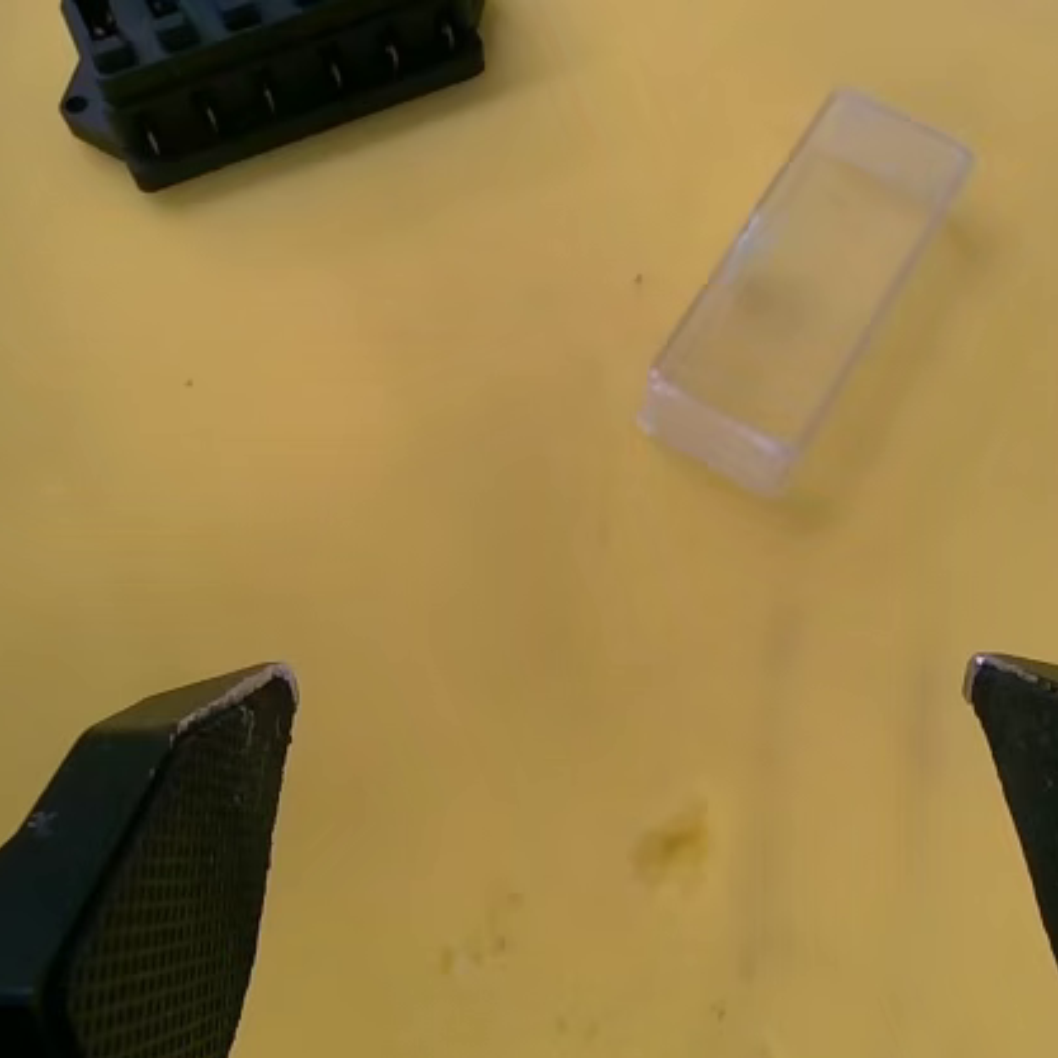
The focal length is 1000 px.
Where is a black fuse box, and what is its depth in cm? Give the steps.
Location: (186, 87)
Opposite edges: (64, 95), (419, 95)
Span in the image = 419 - 64 = 355 px
Physical span ≈ 8.5 cm
Depth = focal length · physical span / span in the image = 1000 · 8.5 / 355 = 23.9 cm
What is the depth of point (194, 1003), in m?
0.073
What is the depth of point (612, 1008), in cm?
19.2
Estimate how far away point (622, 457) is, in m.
0.221
